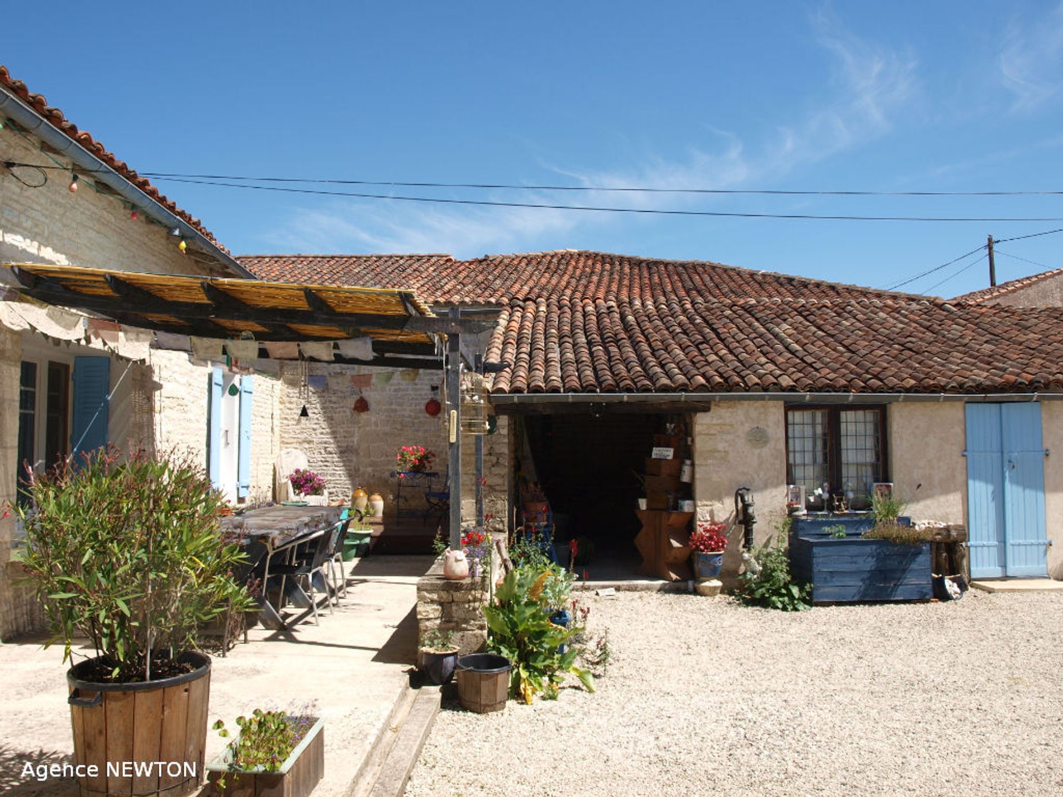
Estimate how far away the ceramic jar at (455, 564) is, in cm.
573.8
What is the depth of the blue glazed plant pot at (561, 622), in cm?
646.5
